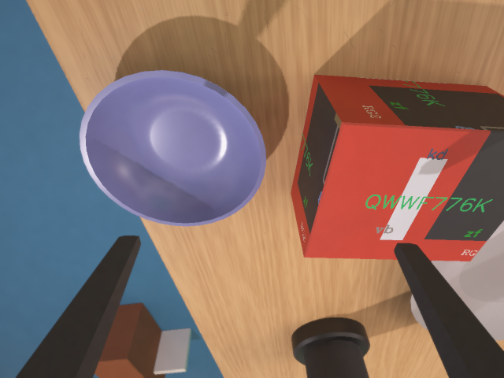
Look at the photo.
The side-to-side move that centers the gripper on the box near 398,168 is 6.0 centimeters right.
The straight-line distance between the gripper tips and the bowl near 172,148 is 10.2 centimeters.
The approach-axis offset between the TCP and the box near 398,168 is 3.0 centimeters.
The approach depth from the fingertips to the surface at 357,138 is about 2.9 centimeters.
To center on the surface at 357,138, the arm must translate right.
The TCP must translate sideways to align with the surface at 282,54, by 0.9 centimeters right.
